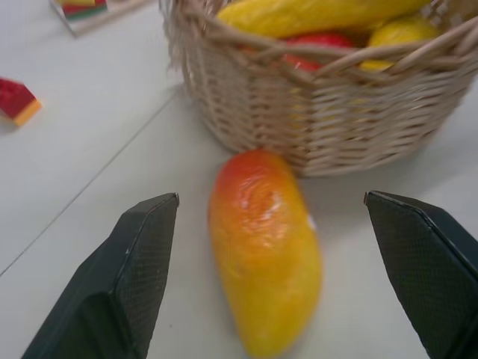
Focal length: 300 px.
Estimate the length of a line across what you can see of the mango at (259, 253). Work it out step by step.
Actual size ≈ 5.4 cm
Endpoints: (217, 265), (317, 238)
Size in pixels = √((317 − 217)² + (265 − 238)²) = 104 px
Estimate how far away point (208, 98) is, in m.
0.205
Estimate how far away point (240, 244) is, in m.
0.145
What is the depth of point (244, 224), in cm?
15.0
